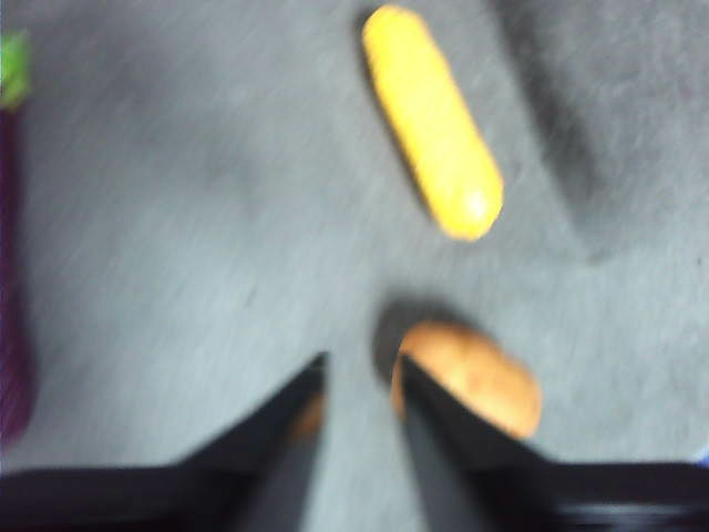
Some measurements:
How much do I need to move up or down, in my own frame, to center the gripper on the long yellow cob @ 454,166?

27 millimeters up

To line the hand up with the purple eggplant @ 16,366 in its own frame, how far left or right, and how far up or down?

148 millimeters left, 44 millimeters down

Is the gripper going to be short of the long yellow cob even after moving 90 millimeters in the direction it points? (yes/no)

yes

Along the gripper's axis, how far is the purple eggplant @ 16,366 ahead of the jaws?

72 millimeters

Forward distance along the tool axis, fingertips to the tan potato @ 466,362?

106 millimeters

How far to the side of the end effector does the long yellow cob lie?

50 millimeters right

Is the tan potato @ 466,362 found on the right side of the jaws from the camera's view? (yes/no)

yes

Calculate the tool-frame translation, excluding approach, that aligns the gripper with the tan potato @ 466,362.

52 millimeters right, 63 millimeters down

